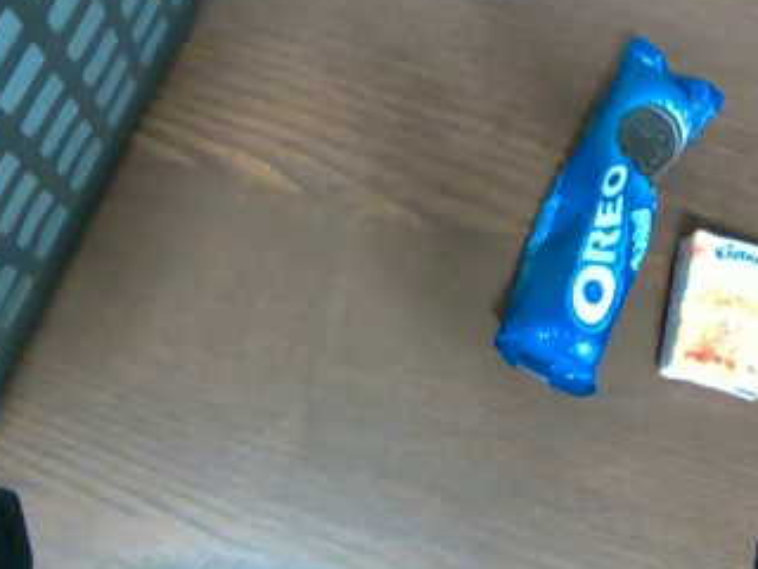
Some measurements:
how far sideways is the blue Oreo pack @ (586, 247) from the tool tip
Right 9.8 centimeters

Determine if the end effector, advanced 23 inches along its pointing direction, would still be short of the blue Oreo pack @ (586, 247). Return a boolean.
False

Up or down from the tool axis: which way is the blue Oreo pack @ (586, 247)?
Down

